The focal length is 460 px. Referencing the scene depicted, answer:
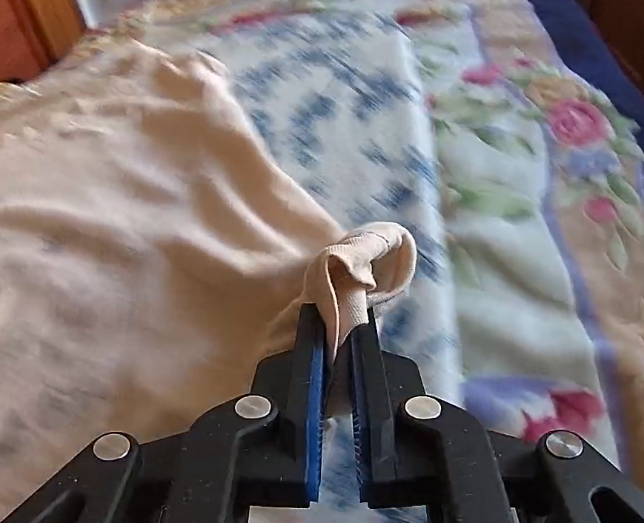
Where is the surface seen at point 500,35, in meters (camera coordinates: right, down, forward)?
(0.381, -0.472, 0.838)

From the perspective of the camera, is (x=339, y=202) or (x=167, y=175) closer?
(x=339, y=202)

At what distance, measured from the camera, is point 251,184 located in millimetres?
239

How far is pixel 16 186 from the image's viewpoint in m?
0.308

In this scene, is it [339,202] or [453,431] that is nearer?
[453,431]

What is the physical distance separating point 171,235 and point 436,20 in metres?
0.928

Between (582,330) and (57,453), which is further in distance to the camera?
(582,330)

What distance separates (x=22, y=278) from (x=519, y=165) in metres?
0.601

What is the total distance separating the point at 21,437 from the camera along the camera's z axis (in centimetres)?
17.2

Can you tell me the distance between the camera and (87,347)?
0.205 meters

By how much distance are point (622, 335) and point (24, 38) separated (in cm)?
157.7

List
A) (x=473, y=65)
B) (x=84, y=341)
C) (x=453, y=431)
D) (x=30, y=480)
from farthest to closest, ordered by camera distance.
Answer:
(x=473, y=65)
(x=84, y=341)
(x=30, y=480)
(x=453, y=431)

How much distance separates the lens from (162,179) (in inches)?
10.66

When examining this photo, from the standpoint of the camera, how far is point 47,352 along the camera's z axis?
0.668 feet

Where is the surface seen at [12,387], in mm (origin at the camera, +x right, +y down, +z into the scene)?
(-157, 69, 190)

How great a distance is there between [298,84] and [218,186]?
0.117m

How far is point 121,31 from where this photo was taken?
116.2 cm

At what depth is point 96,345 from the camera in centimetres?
20.4

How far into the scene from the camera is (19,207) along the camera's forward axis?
28.6cm

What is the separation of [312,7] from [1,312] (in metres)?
1.085

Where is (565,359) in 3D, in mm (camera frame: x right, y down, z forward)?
(246, 107, 417)

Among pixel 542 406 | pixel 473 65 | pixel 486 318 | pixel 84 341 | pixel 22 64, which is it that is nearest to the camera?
pixel 84 341

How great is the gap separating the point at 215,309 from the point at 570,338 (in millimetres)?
388
